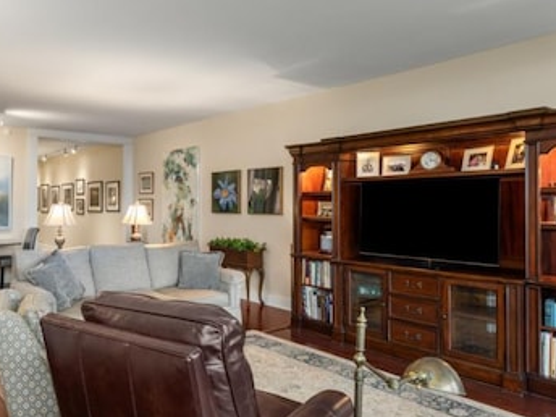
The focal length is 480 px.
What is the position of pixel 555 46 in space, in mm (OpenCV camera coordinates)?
(2052, -1231, 4046)

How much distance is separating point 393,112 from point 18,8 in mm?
3501

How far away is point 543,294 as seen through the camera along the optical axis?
12.2 feet

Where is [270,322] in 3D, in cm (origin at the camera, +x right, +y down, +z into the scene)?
(-11, 125, 531)

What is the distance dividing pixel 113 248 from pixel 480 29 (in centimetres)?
362

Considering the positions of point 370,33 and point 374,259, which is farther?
point 374,259

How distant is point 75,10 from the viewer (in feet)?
9.97

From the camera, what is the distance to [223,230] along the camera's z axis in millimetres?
6734

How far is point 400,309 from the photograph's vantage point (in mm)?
4332

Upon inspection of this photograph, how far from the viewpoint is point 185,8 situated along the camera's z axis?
3140 mm

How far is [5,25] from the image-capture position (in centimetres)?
318

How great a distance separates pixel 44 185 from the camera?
1176cm

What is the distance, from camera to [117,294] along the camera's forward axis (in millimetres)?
1714

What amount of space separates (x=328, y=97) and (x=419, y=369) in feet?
14.9

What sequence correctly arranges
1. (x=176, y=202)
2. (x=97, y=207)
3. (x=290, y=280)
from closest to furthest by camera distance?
(x=290, y=280) < (x=176, y=202) < (x=97, y=207)

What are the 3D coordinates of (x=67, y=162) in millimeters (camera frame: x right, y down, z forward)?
(-4967, -1081, 10615)

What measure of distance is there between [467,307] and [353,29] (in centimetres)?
230

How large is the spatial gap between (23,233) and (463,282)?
6512 millimetres

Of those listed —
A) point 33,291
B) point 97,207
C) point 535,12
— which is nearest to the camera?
point 33,291

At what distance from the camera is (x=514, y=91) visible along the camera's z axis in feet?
13.9

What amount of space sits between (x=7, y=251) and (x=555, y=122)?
7.14 m

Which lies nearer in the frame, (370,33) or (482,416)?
(482,416)

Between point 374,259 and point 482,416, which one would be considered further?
point 374,259
